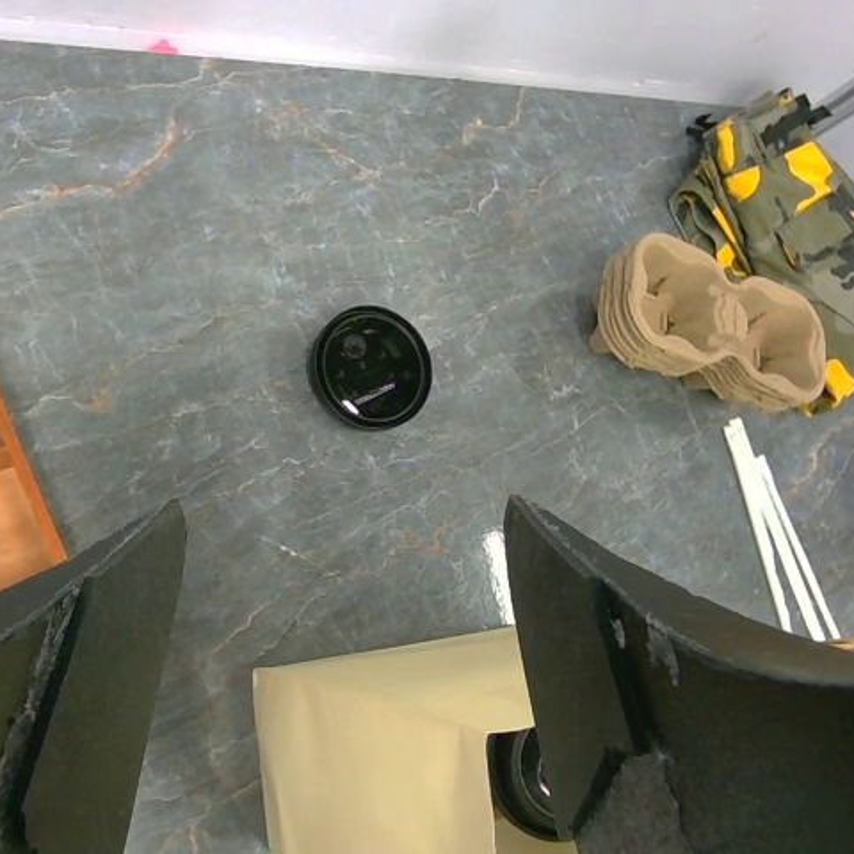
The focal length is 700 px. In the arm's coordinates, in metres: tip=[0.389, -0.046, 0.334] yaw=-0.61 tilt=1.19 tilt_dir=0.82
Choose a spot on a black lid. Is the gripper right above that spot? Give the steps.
Black lid: pixel (369, 363)
Spot straight below the gripper: (171, 595)
Error right in the picture ≈ 0.128 m
Error up in the picture ≈ 0.168 m
Picture right, in the arm's axes = (cos(yaw), sin(yaw)) = (cos(-0.61), sin(-0.61)) = (0.820, -0.573)
Picture up, in the arm's axes = (-sin(yaw), cos(yaw)) = (0.573, 0.820)
Move = error right × picture right + error up × picture up = 0.128 × (0.820, -0.573) + 0.168 × (0.573, 0.820) = (0.201, 0.064) m
New position = tip + move = (0.389, -0.046) + (0.201, 0.064) = (0.590, 0.018) m
Distance to move = √(0.201² + 0.064²) = 0.211 m
Lined up (within 0.02 m)? 0.211 ≥ 0.02, so no
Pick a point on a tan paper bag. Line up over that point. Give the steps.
Tan paper bag: pixel (369, 737)
Spot straight below the gripper: (171, 595)
Error right in the picture ≈ 0.059 m
Error up in the picture ≈ -0.063 m
Picture right, in the arm's axes = (cos(yaw), sin(yaw)) = (cos(-0.61), sin(-0.61)) = (0.820, -0.573)
Picture up, in the arm's axes = (-sin(yaw), cos(yaw)) = (0.573, 0.820)
Move = error right × picture right + error up × picture up = 0.059 × (0.820, -0.573) + (-0.063) × (0.573, 0.820) = (0.012, -0.085) m
New position = tip + move = (0.389, -0.046) + (0.012, -0.085) = (0.401, -0.131) m
Distance to move = √(0.012² + (-0.085)²) = 0.086 m
Already lined up (within 0.02 m)? 0.086 ≥ 0.02, so no
